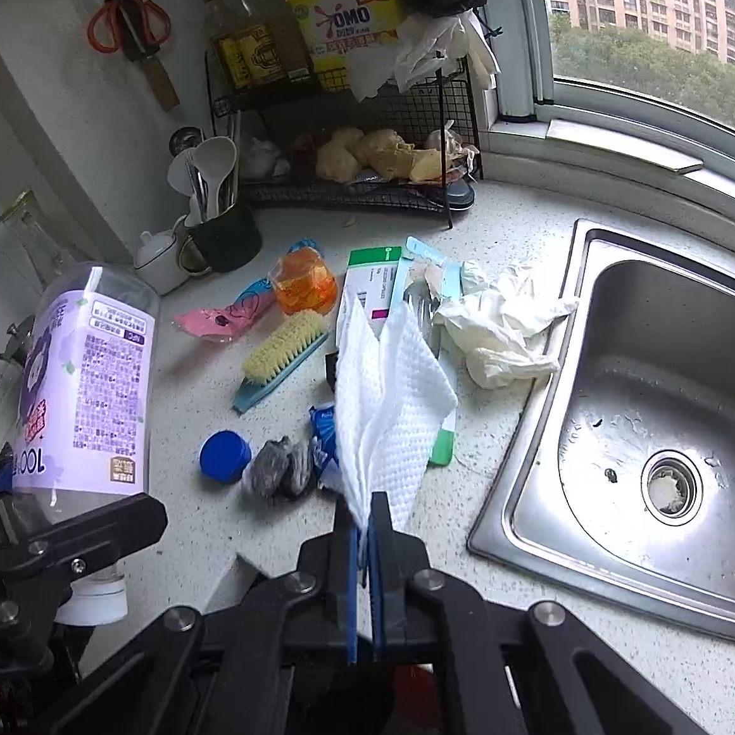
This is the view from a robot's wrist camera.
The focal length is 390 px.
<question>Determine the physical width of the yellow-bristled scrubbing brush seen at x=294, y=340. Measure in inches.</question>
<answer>about 1.6 inches</answer>
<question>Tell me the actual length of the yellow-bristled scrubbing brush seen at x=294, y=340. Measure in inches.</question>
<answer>about 4.5 inches</answer>
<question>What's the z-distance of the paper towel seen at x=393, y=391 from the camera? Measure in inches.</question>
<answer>about 5.7 inches</answer>
